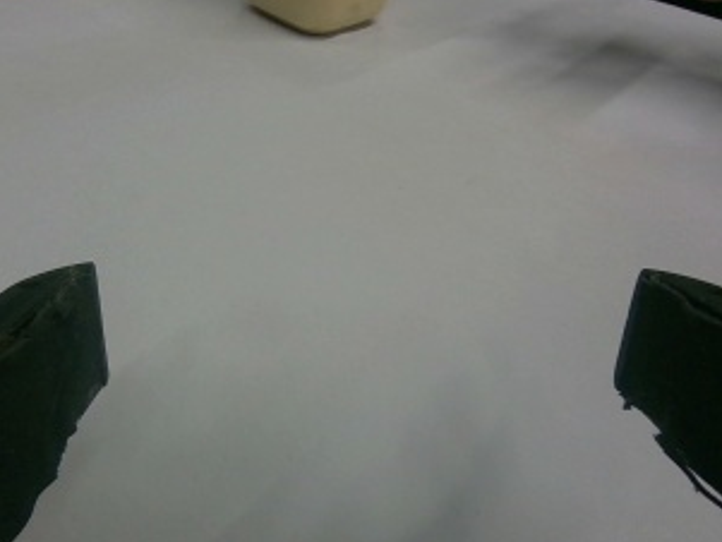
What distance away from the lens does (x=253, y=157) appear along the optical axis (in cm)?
23.8

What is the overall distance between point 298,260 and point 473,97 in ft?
0.604

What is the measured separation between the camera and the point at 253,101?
0.274 metres

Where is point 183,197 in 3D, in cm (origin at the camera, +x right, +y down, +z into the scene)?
(-7.3, -3.0, 20.9)

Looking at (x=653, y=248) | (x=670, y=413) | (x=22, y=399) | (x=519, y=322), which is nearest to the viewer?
(x=22, y=399)

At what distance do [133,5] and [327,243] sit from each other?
0.260 m

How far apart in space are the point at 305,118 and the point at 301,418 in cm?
17.2

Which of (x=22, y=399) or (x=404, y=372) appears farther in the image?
(x=404, y=372)

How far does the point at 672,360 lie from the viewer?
81 millimetres

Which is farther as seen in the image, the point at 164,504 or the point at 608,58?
the point at 608,58

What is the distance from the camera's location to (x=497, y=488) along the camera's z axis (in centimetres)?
14.8

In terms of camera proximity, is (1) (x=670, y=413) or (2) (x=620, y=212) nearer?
(1) (x=670, y=413)

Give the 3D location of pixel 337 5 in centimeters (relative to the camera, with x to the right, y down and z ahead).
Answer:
(-1.6, -17.1, 33.3)

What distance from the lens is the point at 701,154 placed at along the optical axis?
31.4 cm

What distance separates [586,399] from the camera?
17.5 centimetres

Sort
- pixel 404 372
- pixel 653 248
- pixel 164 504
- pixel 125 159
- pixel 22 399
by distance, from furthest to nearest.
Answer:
pixel 653 248 → pixel 125 159 → pixel 404 372 → pixel 164 504 → pixel 22 399

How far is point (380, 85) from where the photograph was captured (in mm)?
311

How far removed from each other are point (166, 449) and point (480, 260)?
0.137 metres

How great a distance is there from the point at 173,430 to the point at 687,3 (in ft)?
2.231

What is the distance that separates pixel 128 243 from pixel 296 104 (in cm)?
13.4

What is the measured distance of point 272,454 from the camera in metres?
0.142

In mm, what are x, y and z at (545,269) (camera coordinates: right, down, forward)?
(74, -1, 217)

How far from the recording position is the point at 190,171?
0.222 m
